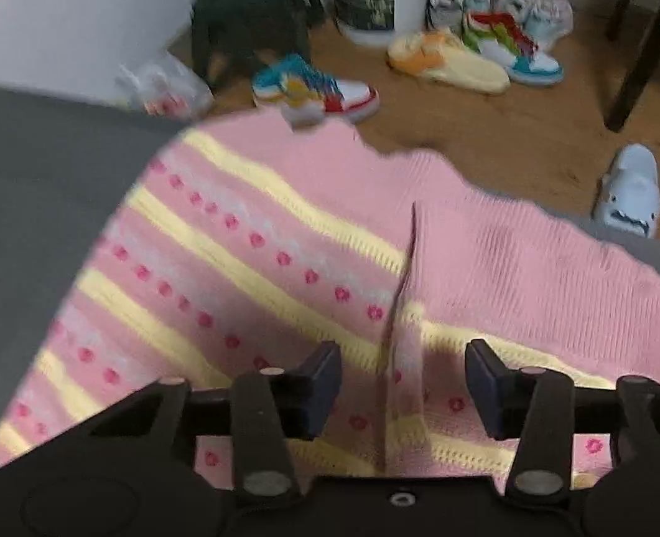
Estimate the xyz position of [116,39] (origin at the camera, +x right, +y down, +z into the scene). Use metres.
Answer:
(-0.463, -0.456, 0.802)

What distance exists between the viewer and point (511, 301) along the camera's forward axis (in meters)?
0.18

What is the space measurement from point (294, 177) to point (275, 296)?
0.06 m

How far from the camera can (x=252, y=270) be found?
0.677 feet

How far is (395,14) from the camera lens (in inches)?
33.80

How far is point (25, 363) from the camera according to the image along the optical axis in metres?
0.21

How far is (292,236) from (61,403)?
14.1 cm

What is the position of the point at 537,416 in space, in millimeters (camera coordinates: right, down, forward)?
(36, 27, 73)

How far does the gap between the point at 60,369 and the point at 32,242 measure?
0.319ft

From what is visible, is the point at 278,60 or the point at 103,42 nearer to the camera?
the point at 103,42

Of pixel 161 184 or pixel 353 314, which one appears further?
pixel 161 184

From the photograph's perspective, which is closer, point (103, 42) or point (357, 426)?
point (357, 426)

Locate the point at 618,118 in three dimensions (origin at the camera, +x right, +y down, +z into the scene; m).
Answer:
(0.562, -0.297, 0.749)

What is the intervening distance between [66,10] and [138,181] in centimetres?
68.8

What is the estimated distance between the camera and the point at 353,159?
8.78 inches

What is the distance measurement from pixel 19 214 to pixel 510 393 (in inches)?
12.13

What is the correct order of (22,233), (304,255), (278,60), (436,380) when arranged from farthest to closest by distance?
(278,60) → (22,233) → (304,255) → (436,380)

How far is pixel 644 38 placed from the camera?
1.932 feet

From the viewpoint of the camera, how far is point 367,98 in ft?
2.68

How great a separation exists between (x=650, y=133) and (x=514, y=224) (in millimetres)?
847

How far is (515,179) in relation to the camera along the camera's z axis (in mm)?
753

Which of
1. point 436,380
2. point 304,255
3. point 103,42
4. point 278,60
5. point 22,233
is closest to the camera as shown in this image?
point 436,380

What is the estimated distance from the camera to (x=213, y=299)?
0.20 m
